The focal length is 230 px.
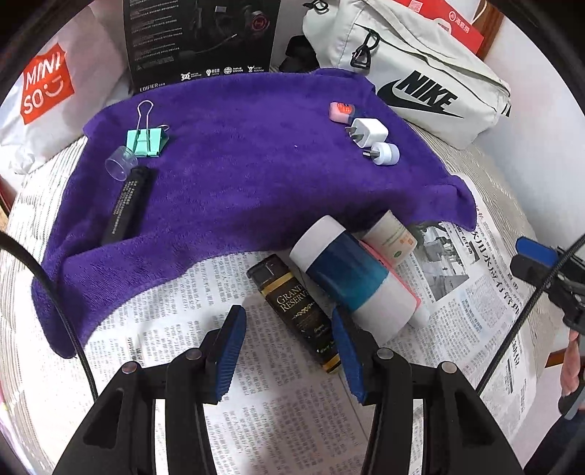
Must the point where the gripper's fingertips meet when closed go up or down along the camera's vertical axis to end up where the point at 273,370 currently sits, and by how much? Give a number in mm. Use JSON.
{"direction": "down", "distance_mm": 32}

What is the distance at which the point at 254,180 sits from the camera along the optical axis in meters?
0.164

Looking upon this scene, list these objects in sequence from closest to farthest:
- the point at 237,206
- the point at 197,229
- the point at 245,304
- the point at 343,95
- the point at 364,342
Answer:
the point at 364,342 < the point at 197,229 < the point at 245,304 < the point at 237,206 < the point at 343,95

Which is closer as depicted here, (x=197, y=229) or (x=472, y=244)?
(x=197, y=229)

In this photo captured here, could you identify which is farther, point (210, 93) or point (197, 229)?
point (210, 93)

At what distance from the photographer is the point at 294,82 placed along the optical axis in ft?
0.706

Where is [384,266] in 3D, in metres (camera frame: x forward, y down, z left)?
(0.119, 0.007, -0.054)

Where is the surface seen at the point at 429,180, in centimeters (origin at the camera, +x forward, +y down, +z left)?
(18.3, -7.3, -14.1)

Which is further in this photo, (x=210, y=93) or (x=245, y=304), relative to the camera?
(x=210, y=93)

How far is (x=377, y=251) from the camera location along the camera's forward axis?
5.35 inches

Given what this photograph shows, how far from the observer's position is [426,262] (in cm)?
16.3

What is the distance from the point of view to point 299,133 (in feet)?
0.656

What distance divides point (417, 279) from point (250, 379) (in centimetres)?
14.0

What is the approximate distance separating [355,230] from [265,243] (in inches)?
2.60

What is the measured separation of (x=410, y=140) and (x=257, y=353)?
245mm

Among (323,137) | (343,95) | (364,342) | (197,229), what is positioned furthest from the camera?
(343,95)

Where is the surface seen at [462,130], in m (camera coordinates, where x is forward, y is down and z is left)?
(0.241, -0.201, -0.283)

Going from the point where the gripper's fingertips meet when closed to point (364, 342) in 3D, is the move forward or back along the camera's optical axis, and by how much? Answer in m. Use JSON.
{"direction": "back", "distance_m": 0.047}

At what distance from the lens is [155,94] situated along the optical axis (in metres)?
0.168

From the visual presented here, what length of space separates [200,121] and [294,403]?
0.258 metres

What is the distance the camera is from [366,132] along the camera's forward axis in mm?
188

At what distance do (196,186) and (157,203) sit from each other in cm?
3.3

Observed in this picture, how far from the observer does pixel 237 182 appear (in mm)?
161

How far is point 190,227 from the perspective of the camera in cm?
10.6

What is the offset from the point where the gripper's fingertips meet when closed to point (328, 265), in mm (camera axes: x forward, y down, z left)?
(-19, -29, -20)

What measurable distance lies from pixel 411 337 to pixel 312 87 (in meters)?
0.288

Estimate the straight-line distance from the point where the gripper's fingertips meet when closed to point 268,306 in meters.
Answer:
0.012
